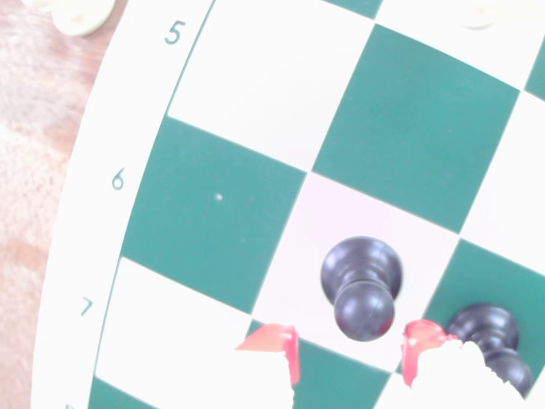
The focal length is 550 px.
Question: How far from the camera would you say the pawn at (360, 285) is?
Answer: 10.1 cm

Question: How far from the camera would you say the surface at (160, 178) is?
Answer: 12.8 cm

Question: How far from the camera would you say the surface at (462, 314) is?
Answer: 12.0 cm

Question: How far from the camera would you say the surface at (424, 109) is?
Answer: 11.7 cm

